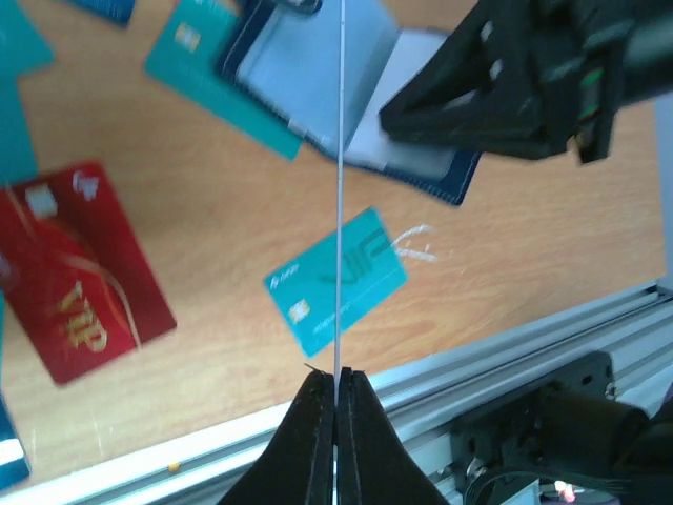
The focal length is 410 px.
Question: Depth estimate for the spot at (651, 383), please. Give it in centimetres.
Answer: Roughly 42 centimetres

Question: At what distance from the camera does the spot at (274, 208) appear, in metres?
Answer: Roughly 0.22 metres

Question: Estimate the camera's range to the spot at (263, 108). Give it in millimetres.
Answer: Roughly 218 millimetres

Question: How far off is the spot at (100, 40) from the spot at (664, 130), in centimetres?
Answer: Roughly 55 centimetres

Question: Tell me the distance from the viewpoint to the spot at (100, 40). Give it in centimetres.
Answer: Roughly 18 centimetres

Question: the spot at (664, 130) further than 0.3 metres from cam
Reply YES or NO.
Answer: YES

